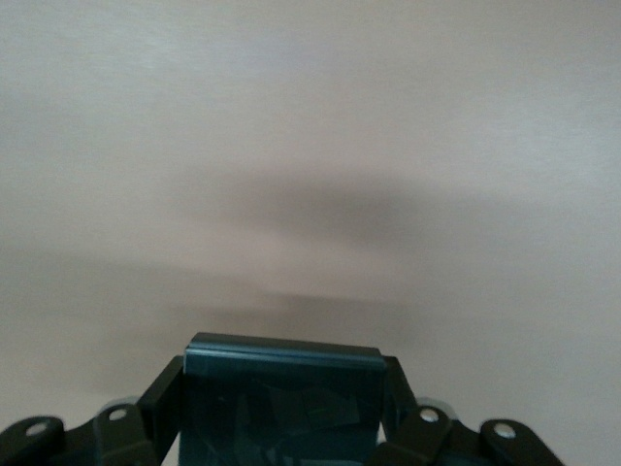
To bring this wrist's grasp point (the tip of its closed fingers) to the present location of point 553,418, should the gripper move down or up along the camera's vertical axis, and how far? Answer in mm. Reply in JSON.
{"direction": "down", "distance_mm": 74}

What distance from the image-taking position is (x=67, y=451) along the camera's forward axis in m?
0.10

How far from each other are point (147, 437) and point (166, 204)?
0.408ft

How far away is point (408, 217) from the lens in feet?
0.71

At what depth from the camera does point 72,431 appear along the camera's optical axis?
0.361 feet

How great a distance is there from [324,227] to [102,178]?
121mm

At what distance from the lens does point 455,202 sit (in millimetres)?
218

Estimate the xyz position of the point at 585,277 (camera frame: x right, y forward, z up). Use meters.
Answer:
(0.176, 0.240, -0.028)

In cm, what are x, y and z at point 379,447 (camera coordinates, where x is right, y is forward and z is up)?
(1.6, 9.0, -5.1)

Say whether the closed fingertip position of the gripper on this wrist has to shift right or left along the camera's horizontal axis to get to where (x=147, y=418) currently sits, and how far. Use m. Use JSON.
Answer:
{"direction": "left", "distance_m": 0.040}

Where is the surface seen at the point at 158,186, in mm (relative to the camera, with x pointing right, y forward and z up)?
(-82, 200, 25)

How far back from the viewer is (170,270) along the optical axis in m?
0.21

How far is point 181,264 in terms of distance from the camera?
212 mm

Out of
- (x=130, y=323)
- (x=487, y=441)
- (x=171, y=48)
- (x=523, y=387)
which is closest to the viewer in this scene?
(x=487, y=441)

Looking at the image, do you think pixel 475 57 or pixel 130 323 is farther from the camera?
pixel 130 323

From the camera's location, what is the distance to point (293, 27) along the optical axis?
185mm

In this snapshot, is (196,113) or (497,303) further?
(497,303)

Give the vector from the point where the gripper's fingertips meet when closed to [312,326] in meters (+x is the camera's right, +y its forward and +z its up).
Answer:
(0.011, 0.067, 0.003)

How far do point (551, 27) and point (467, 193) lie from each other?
9.6 centimetres

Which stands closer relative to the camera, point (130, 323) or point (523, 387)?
point (130, 323)

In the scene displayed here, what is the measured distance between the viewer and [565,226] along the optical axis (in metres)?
0.23

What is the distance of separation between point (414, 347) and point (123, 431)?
0.600ft

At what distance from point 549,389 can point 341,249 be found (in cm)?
18.5

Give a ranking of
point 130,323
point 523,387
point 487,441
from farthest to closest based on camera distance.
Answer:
point 523,387
point 130,323
point 487,441

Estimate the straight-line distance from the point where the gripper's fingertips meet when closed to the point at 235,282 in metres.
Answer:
0.07

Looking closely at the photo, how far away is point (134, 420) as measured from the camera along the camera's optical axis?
0.11m

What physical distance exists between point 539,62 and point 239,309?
217 millimetres
